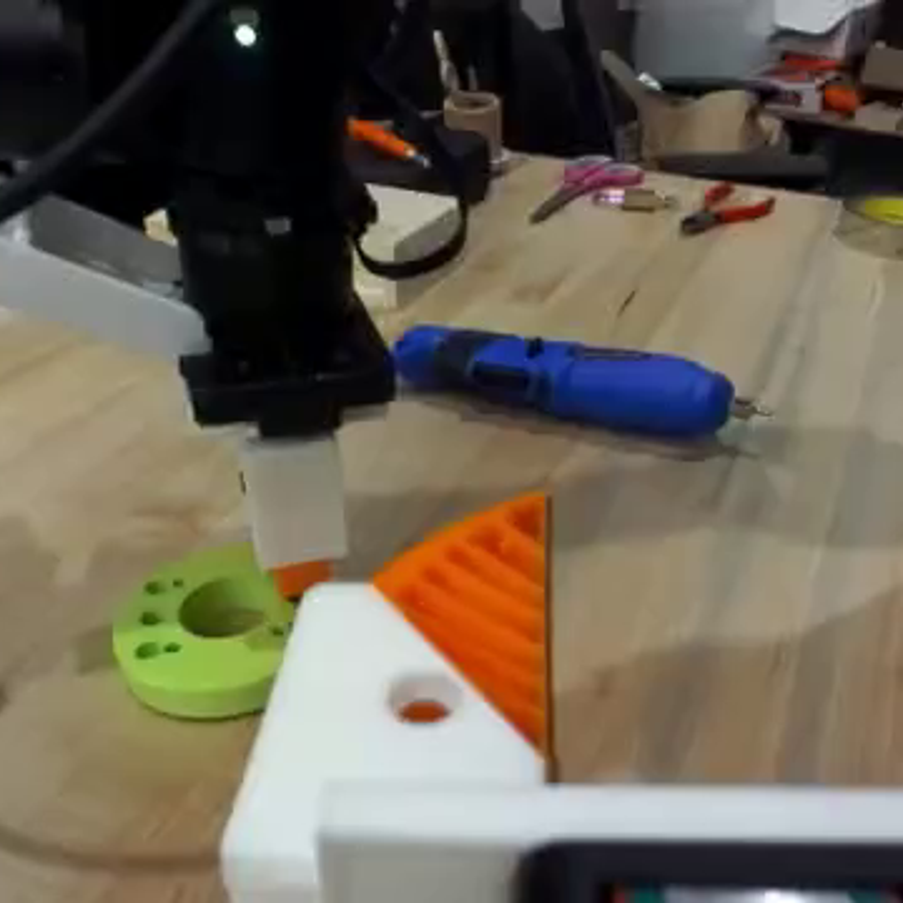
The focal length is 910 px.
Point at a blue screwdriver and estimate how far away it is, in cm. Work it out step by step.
Location: (608, 387)
Edges: (576, 419), (586, 347)
Apparent size = √((586 − 576)² + (419 − 347)²) = 73 px
Physical size ≈ 4.2 cm
Depth = focal length × physical size / apparent size = 910 × 4.2 / 73 = 52.4 cm
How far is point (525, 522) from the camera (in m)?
0.178
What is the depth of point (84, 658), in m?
0.378
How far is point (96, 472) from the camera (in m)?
0.489
